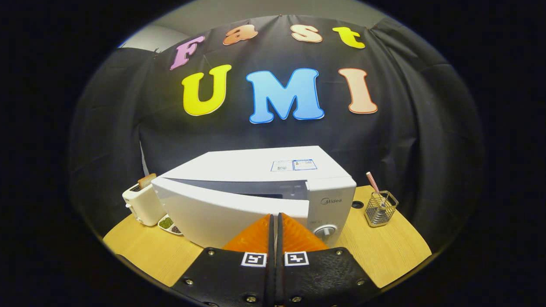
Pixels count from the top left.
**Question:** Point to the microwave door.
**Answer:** (221, 210)

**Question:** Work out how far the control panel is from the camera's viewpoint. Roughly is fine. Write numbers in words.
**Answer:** Nineteen centimetres

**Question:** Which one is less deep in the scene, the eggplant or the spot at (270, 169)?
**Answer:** Eggplant not found

